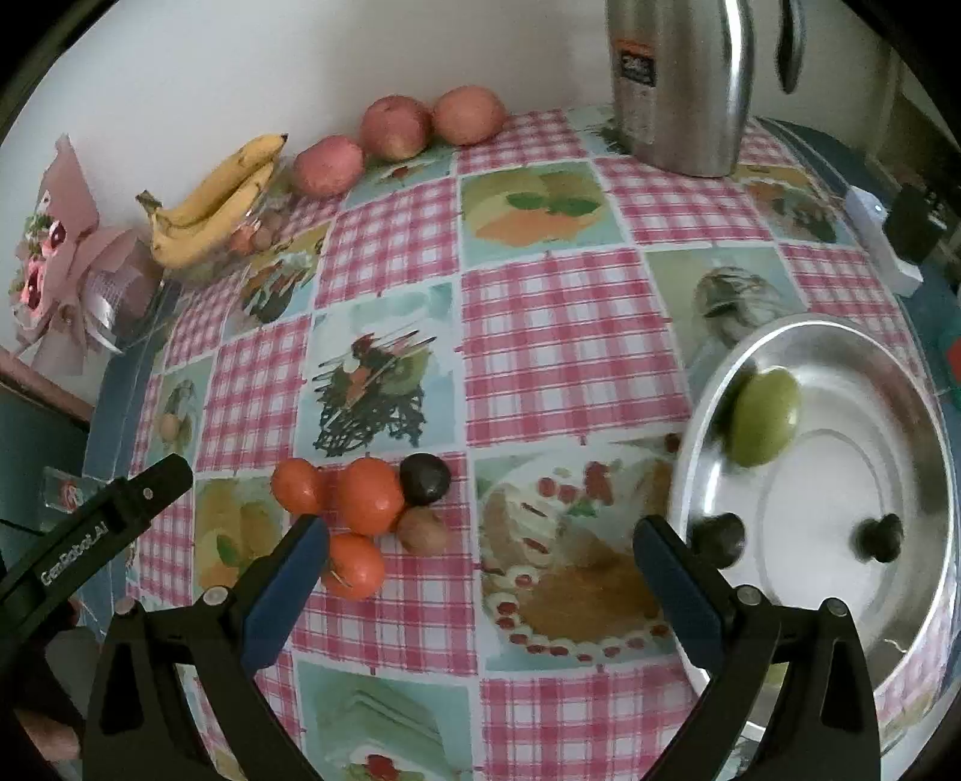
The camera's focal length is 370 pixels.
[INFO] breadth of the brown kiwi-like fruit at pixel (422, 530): 2.7 cm
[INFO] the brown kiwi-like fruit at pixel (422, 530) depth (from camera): 16.8 cm
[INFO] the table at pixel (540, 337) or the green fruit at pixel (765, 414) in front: the green fruit
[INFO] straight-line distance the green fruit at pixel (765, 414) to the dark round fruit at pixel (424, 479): 17.0 cm
